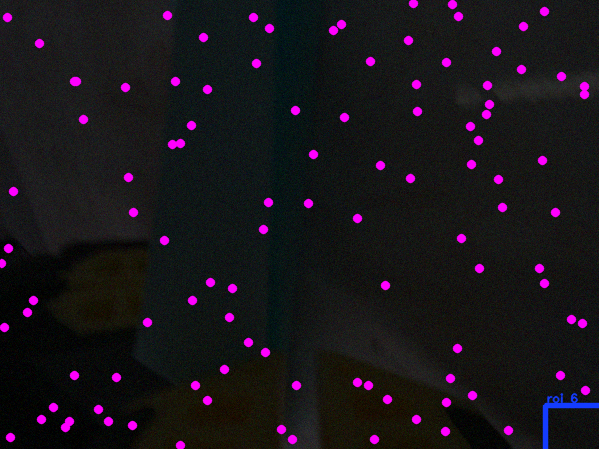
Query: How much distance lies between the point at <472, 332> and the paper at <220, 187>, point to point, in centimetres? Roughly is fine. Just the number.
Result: 6
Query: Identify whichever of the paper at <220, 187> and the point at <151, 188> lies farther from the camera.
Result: point at <151, 188>
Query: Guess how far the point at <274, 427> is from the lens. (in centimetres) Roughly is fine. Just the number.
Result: 6
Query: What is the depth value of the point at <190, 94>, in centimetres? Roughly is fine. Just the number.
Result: 7
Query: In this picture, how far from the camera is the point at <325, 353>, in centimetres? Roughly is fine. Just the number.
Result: 9
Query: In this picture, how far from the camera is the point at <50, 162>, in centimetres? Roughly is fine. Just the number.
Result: 33
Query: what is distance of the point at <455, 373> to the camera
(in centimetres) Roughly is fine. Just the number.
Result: 9
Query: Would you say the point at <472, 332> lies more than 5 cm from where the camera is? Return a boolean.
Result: true
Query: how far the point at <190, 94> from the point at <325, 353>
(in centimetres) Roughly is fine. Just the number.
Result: 6
